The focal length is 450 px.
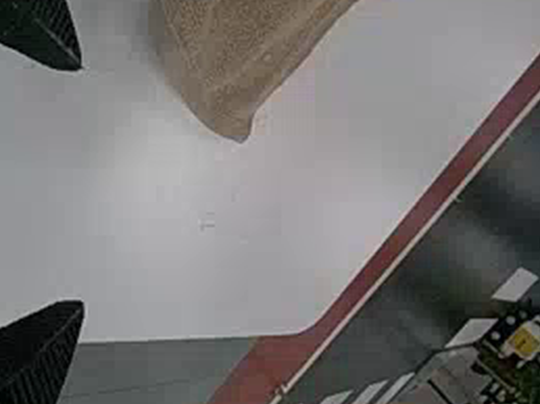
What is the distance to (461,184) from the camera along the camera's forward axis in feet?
9.635

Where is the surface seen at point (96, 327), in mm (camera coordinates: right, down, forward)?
(-147, 107, 385)

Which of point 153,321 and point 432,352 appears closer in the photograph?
point 153,321

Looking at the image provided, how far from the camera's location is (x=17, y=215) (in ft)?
0.931

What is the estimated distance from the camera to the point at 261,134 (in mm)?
362

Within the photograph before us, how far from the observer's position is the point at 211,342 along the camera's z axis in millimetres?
2261

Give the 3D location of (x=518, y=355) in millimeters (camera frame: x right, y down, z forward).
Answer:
(4075, 2516, 7559)

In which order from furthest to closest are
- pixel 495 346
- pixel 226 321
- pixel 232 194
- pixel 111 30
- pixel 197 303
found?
pixel 495 346, pixel 226 321, pixel 197 303, pixel 232 194, pixel 111 30

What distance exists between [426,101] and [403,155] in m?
0.068

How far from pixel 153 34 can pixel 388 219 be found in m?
0.414

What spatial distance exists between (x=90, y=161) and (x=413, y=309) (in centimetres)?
423.1

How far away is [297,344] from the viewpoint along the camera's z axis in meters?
2.989

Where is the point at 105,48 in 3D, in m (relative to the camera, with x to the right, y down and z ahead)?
(-0.094, -0.088, 0.253)

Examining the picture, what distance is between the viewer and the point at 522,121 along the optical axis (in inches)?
113.77

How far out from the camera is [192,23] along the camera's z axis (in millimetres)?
268

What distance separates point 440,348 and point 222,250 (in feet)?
21.514

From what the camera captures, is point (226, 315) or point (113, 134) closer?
point (113, 134)

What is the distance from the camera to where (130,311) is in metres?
0.398

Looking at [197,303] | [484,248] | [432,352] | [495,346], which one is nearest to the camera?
[197,303]

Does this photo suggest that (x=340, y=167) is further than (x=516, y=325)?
No

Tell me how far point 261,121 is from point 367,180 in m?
0.189

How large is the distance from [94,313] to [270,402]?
3.346 meters

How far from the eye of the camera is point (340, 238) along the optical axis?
0.545 metres
